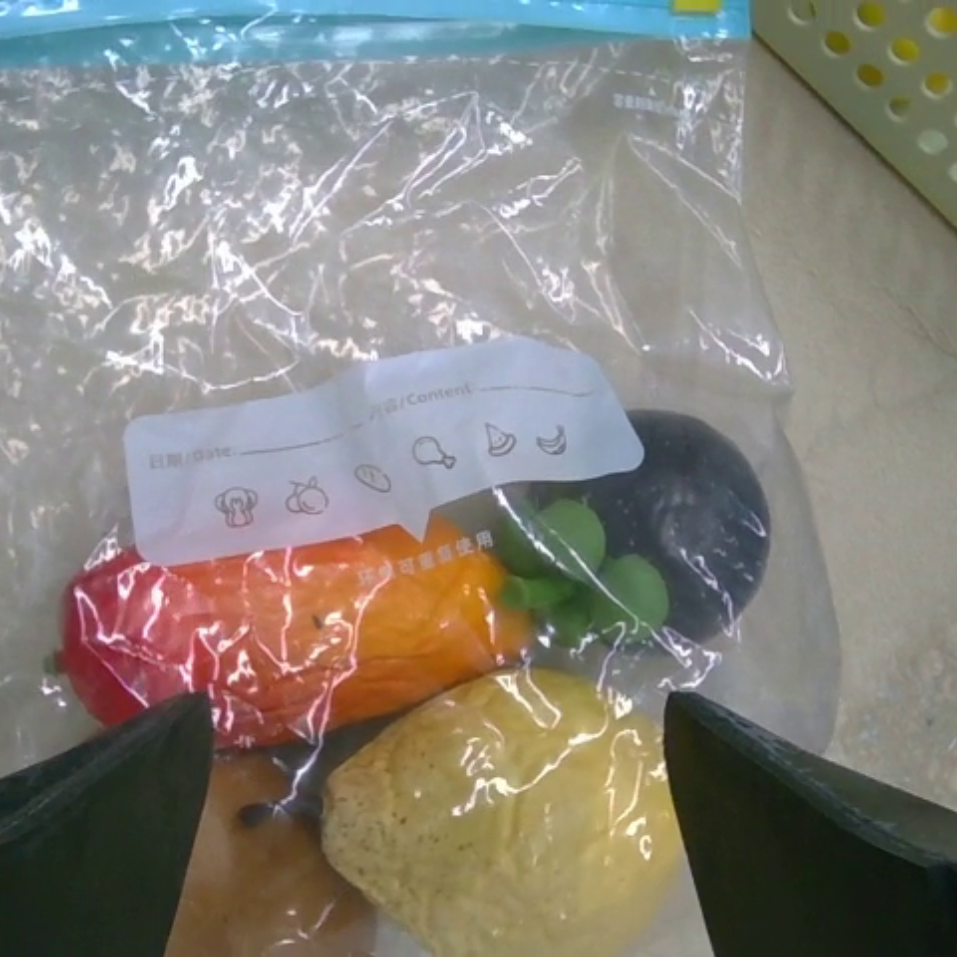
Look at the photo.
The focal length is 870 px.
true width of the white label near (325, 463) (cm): 3.9
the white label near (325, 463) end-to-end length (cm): 11.9
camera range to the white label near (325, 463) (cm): 20.6
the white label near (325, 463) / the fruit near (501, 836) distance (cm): 9.2
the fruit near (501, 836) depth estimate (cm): 18.5
